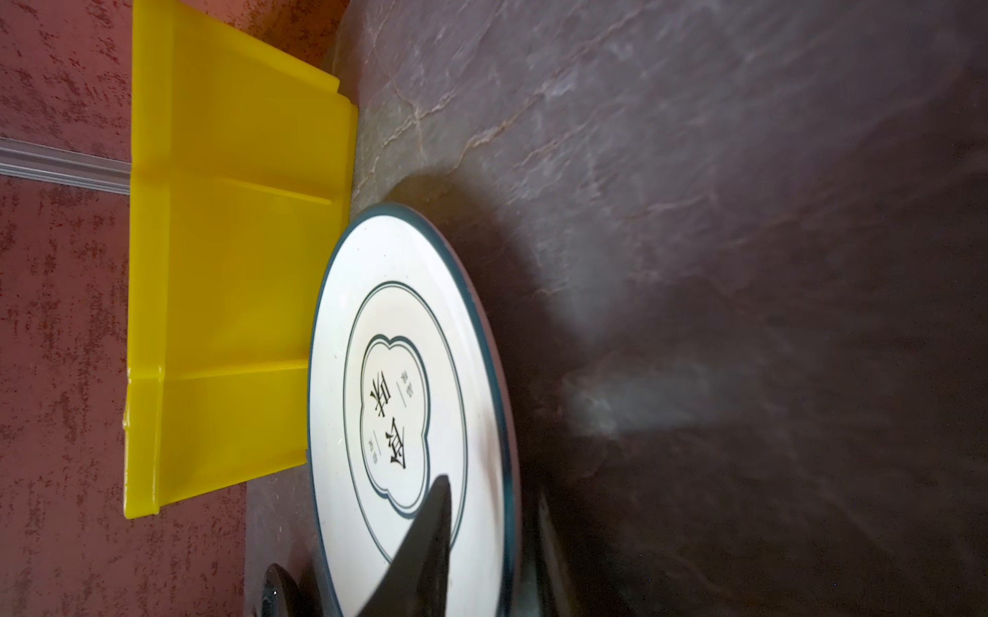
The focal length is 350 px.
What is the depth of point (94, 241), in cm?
49.9
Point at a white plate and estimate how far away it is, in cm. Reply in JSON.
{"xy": [409, 410], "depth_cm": 14.4}
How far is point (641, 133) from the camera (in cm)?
8.0
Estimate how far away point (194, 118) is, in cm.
16.4
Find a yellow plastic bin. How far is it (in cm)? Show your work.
Pixel: (245, 123)
Edges: (235, 482), (245, 34)
Apparent size = √((245 - 235)² + (482 - 34)²) = 448 px
True size ≈ 22.8 cm
Depth = focal length · true size / apparent size = 350 · 22.8 / 448 = 17.8 cm
